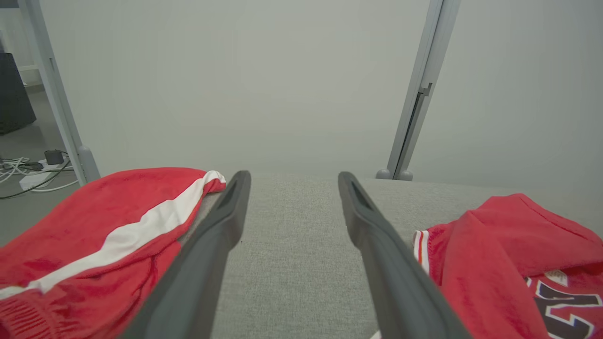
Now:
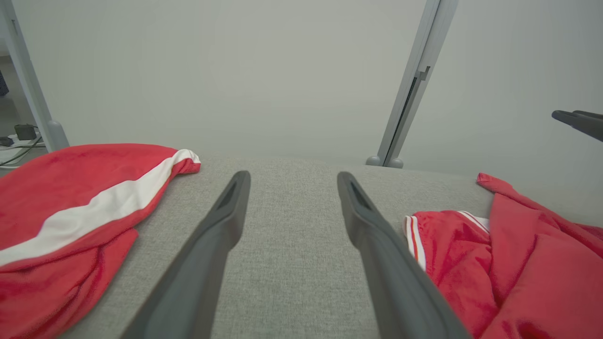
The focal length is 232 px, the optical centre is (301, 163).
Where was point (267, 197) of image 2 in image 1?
[288, 211]
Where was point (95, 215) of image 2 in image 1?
[148, 230]
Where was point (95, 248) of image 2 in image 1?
[149, 258]
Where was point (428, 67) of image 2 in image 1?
[431, 83]
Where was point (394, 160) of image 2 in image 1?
[403, 172]
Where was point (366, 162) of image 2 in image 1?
[376, 175]
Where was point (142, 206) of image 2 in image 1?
[182, 221]
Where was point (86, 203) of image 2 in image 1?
[138, 220]
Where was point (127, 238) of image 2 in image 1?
[174, 249]
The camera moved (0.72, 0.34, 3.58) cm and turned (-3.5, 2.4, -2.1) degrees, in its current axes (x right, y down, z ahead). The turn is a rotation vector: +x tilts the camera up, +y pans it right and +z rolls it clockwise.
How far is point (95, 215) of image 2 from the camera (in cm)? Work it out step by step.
Match in image 1: (148, 230)
Lens distortion: too large to triangulate
Depth by eye ≈ 18.1 cm
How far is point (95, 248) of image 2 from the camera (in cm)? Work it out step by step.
Match in image 1: (149, 258)
Lens distortion: too large to triangulate
Depth by eye ≈ 17.0 cm
